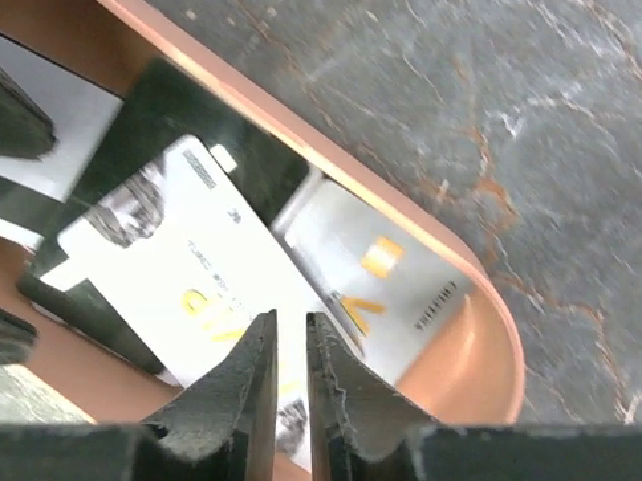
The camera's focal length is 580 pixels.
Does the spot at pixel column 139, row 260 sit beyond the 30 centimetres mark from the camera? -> No
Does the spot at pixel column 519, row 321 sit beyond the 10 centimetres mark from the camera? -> Yes
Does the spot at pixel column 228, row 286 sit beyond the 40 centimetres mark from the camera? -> No
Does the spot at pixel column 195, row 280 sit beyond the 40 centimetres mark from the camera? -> No
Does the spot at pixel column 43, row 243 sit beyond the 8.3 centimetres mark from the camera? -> Yes
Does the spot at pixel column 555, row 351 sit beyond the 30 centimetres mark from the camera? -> No
